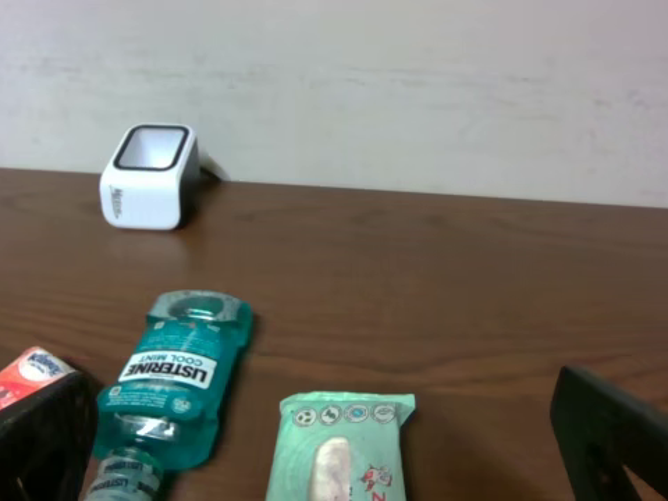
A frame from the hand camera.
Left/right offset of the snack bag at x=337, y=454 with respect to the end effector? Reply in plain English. The sideways correction needed to align the end effector with the snack bag at x=337, y=454 is 1.1 centimeters right.
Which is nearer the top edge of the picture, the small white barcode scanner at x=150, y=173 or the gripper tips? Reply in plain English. The small white barcode scanner at x=150, y=173 is nearer the top of the picture than the gripper tips.
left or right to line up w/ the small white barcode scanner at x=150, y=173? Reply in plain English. From the hand's current position, the small white barcode scanner at x=150, y=173 is to the left.
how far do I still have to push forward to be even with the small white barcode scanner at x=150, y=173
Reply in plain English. For the fingertips to be even with the small white barcode scanner at x=150, y=173, the arm must advance 39.4 centimeters.
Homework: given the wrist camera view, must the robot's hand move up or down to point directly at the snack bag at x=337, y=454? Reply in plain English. Aiming the end effector at the snack bag at x=337, y=454 requires, in the camera image, a move down.
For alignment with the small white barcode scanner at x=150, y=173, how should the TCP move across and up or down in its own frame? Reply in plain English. To center the small white barcode scanner at x=150, y=173 on the tool axis, the gripper moves 17.7 centimeters left and 5.4 centimeters down.
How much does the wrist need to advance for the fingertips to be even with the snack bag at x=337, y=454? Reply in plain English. The forward distance from the fingertips along the tool axis to the snack bag at x=337, y=454 is 9.6 centimeters.
